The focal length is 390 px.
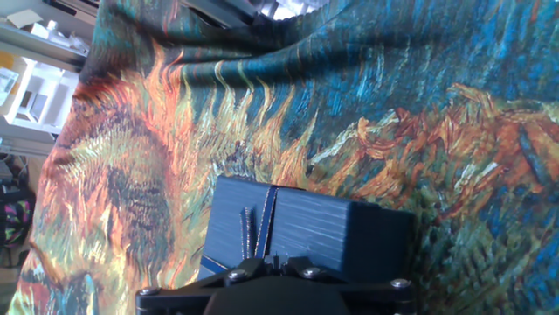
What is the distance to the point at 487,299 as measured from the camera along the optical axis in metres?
0.279

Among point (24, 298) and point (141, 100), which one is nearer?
point (141, 100)

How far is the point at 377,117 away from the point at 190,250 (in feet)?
0.864

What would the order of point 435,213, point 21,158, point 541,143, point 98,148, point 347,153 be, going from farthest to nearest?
point 21,158, point 98,148, point 347,153, point 435,213, point 541,143

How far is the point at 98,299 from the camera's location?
548 mm

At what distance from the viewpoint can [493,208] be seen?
28.8 centimetres

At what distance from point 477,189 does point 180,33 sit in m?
0.352

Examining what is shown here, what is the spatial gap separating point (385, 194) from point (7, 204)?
2707 mm

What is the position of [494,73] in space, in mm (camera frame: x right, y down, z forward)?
(161, -60, 301)

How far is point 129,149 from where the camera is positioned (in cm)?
56.2

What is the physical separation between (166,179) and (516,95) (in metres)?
0.394

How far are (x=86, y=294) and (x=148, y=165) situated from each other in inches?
8.35

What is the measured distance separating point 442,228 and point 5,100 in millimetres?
1561

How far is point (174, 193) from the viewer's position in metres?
0.493

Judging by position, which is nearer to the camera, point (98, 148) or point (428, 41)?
point (428, 41)

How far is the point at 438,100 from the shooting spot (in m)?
0.323

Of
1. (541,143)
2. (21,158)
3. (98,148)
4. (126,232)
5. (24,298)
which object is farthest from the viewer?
(21,158)

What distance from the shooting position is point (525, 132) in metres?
0.283

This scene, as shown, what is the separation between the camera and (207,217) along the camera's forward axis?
0.453 meters

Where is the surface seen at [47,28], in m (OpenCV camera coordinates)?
(-0.942, -0.502, 1.591)

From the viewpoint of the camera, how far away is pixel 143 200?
526 millimetres

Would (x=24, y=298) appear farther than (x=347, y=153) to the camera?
Yes

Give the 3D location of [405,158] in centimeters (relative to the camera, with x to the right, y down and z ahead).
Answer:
(10.2, 0.4, 32.7)
